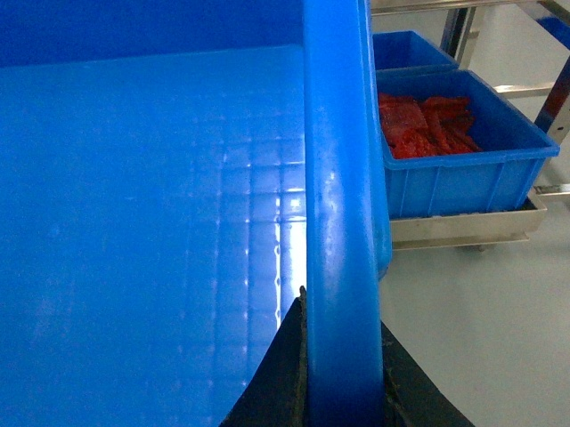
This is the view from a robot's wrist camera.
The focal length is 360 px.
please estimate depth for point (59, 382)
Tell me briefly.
228 mm or so.
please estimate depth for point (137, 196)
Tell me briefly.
264 mm or so.
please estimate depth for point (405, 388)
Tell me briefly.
65 mm or so.
